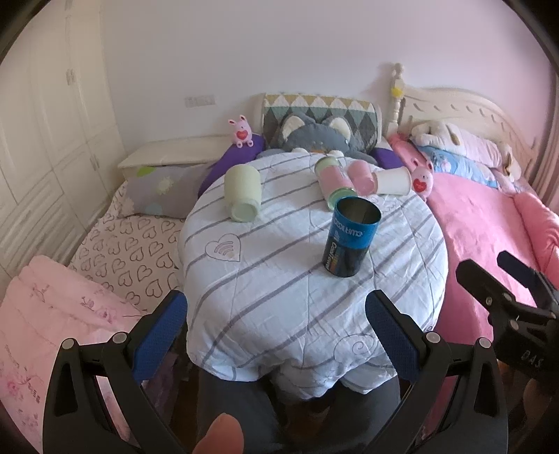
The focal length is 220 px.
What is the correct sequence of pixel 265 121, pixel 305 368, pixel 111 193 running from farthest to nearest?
pixel 111 193
pixel 265 121
pixel 305 368

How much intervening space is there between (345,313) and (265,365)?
0.730 feet

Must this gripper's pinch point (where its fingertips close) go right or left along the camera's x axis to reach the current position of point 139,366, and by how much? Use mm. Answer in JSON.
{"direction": "left", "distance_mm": 51}

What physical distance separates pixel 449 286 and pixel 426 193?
361 millimetres

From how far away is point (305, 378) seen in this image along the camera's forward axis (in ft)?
0.919

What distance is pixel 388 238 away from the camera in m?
0.376

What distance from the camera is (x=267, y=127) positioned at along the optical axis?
1.149 meters

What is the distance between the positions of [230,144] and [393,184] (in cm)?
115.0

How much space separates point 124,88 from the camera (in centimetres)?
118.6

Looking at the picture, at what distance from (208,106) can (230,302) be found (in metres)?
1.469

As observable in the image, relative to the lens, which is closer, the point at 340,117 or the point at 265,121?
the point at 340,117

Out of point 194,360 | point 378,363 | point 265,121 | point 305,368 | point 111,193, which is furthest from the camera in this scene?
point 111,193

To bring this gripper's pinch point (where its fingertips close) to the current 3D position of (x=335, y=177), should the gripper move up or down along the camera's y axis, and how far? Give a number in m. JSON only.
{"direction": "up", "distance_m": 0.142}

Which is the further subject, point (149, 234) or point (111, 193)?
point (111, 193)

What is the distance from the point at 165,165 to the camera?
126.1 centimetres

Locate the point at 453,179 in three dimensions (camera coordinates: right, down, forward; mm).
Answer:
(965, -270, 841)

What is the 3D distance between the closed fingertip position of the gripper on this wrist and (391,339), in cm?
7.6

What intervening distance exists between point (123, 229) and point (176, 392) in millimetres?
931

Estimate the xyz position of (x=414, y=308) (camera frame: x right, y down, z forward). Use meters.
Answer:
(0.216, 0.121, 0.264)

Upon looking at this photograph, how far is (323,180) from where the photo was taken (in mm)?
445

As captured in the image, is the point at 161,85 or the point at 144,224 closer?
the point at 144,224

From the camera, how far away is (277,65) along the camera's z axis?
3.456 ft

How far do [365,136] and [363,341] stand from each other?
1141 mm

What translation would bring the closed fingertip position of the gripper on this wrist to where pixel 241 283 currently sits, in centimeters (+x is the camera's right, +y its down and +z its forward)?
(-5.0, 4.6, 18.9)

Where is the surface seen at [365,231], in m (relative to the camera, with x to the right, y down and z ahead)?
(0.115, 0.002, 0.257)

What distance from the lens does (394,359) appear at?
72 mm

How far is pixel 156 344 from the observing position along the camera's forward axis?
7.3 centimetres
